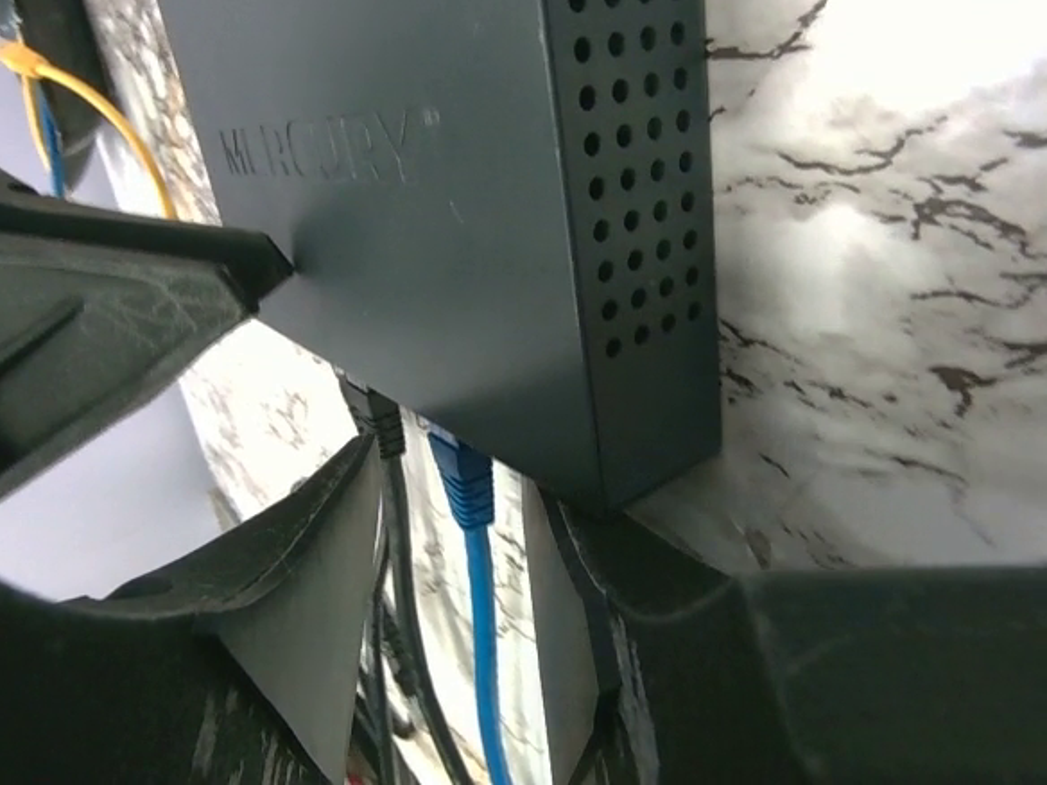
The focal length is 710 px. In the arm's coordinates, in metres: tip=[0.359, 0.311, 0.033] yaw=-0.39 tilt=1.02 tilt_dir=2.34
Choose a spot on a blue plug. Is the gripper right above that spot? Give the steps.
Blue plug: at (459, 470)
Going straight down, the gripper lands at: (449, 451)
Offset right in the picture ≈ 0.004 m
Offset up in the picture ≈ -0.002 m
Picture right, in the arm's axes = (cos(yaw), sin(yaw)) = (cos(-0.39), sin(-0.39)) = (0.925, -0.380)
Picture up, in the arm's axes = (-sin(yaw), cos(yaw)) = (0.380, 0.925)
Move = offset right × picture right + offset up × picture up = 0.004 × (0.925, -0.380) + (-0.002) × (0.380, 0.925) = (0.003, -0.003) m
New position = tip + move = (0.359, 0.311) + (0.003, -0.003) = (0.362, 0.308) m
Distance to move = √(0.003² + (-0.003)²) = 0.004 m
Lined up (within 0.02 m)? 0.004 < 0.02, so yes
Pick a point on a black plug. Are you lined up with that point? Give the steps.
Black plug: at (377, 418)
Going straight down, the gripper lands at: (449, 451)
Offset right in the picture ≈ -0.041 m
Offset up in the picture ≈ -0.016 m (measured parallel to the ground, though from here the point appears above the landing spot)
Picture right, in the arm's axes = (cos(yaw), sin(yaw)) = (cos(-0.39), sin(-0.39)) = (0.925, -0.380)
Picture up, in the arm's axes = (-sin(yaw), cos(yaw)) = (0.380, 0.925)
Move = offset right × picture right + offset up × picture up = -0.041 × (0.925, -0.380) + (-0.016) × (0.380, 0.925) = (-0.044, 0.001) m
New position = tip + move = (0.359, 0.311) + (-0.044, 0.001) = (0.315, 0.312) m
Distance to move = √((-0.044)² + 0.001²) = 0.044 m
Lined up (within 0.02 m)? 0.044 ≥ 0.02, so no
